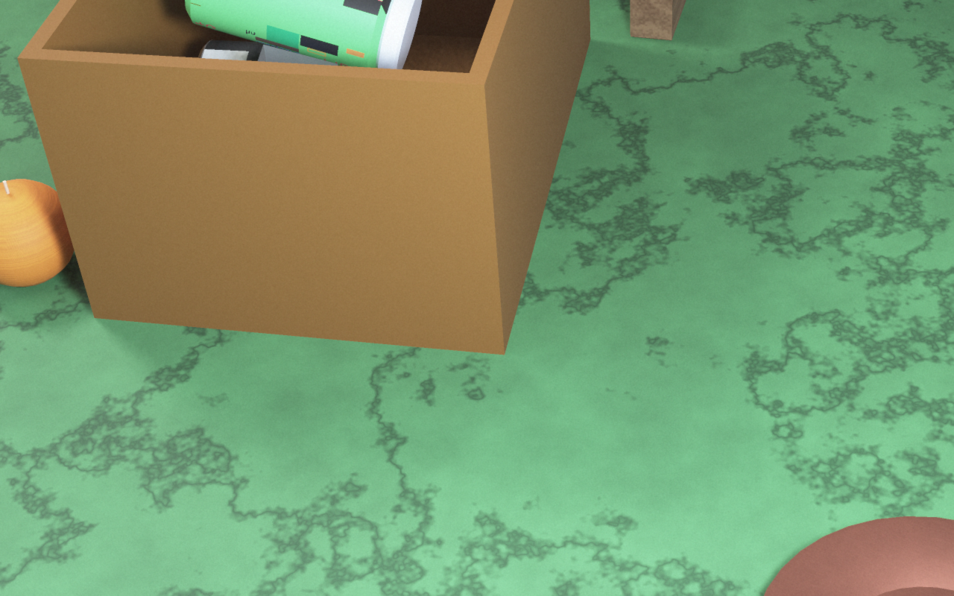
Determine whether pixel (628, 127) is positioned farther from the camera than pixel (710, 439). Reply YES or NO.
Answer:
YES
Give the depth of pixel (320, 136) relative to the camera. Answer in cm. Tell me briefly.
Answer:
Along the camera's viewing axis, pixel (320, 136) is 101.5 centimetres out.
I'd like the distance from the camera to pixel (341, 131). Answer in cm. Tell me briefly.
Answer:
Seen from the camera, pixel (341, 131) lies at a depth of 100.9 centimetres.
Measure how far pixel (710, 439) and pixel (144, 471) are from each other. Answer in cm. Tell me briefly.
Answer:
Measured in 3D, the distance from pixel (710, 439) to pixel (144, 471) is 36.4 centimetres.
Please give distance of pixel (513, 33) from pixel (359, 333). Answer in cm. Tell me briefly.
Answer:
The real-world distance between pixel (513, 33) and pixel (359, 333) is approximately 23.4 centimetres.
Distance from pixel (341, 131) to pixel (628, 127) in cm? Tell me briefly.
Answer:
The actual distance between pixel (628, 127) and pixel (341, 131) is close to 35.7 centimetres.
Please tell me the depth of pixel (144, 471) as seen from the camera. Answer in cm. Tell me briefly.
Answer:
Pixel (144, 471) is at a depth of 104.8 centimetres.
